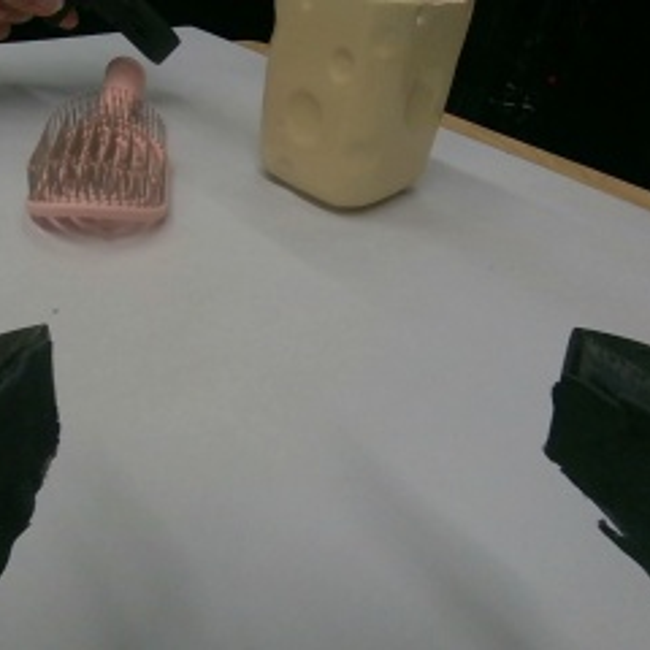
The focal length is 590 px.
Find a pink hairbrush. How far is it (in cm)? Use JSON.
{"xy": [98, 163], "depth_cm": 30.4}
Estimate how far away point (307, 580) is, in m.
0.162
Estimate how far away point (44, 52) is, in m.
0.528
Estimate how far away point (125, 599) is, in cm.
15.3
